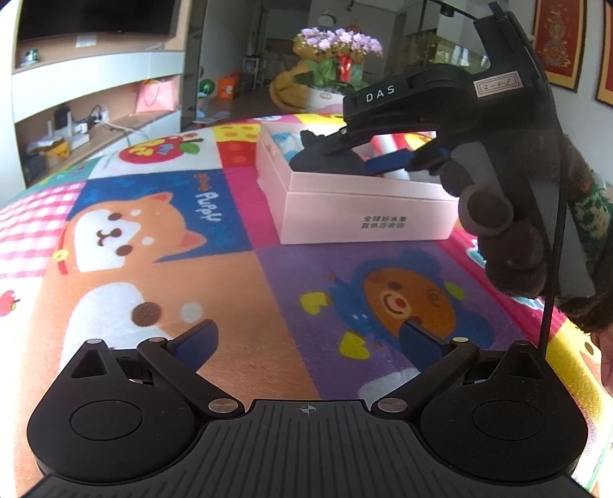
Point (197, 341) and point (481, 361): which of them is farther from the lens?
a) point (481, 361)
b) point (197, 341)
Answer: b
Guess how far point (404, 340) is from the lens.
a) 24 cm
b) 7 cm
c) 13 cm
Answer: c
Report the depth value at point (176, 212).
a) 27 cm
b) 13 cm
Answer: a
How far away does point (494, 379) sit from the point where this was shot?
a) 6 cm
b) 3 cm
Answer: a
